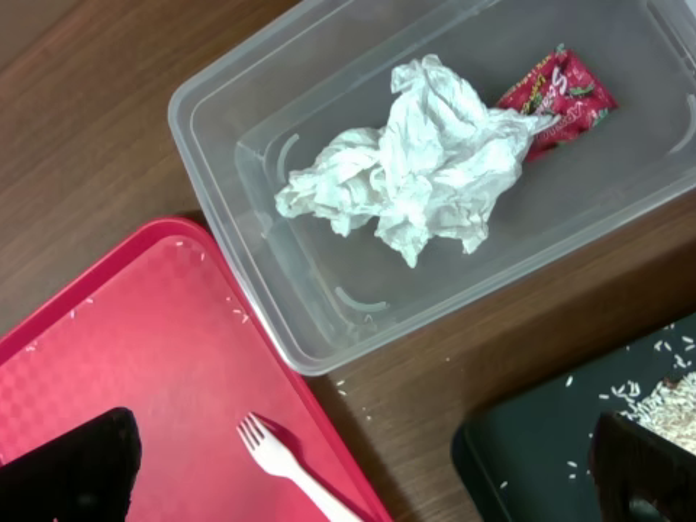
The z-distance from the camera to point (13, 395) is 42 cm.
The photo places point (609, 315) at a depth of 31 cm.
Point (97, 382) is at a depth of 40 cm.
In this photo, of point (160, 413) and point (21, 460), the more distant one is point (160, 413).
The range from the camera to point (408, 80) is 30 cm.
